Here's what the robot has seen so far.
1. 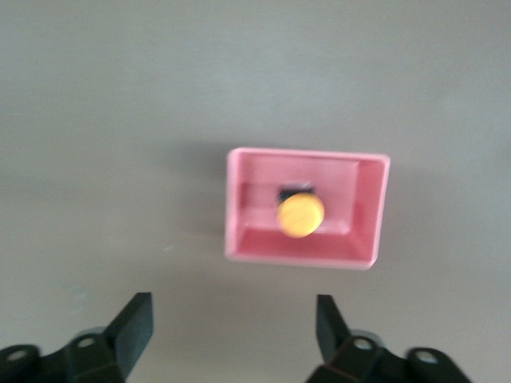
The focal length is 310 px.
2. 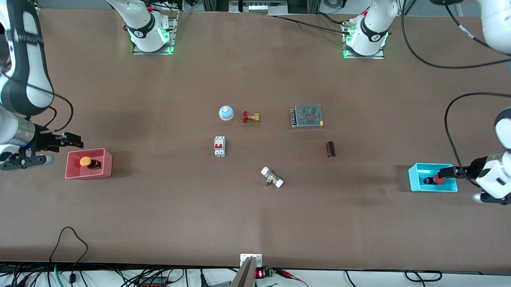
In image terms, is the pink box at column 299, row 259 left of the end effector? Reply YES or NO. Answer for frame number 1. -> NO
